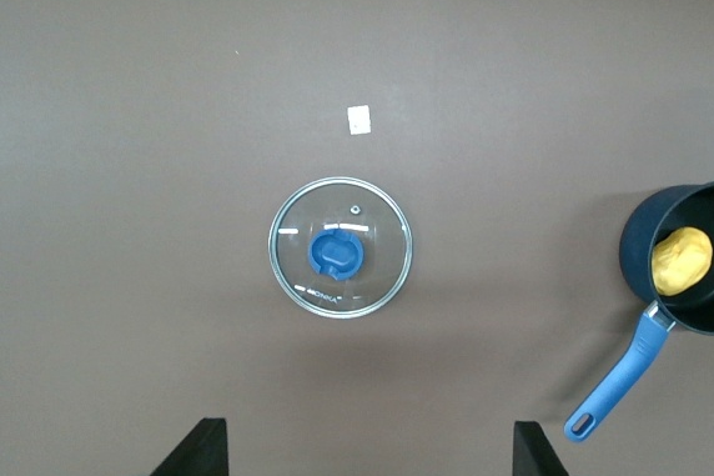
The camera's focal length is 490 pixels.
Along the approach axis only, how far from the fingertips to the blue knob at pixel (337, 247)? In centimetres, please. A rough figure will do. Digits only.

38

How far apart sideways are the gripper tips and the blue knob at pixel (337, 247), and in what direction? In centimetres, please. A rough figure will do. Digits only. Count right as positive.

-6

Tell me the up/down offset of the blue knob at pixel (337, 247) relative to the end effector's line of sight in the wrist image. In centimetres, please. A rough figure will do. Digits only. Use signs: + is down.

-3

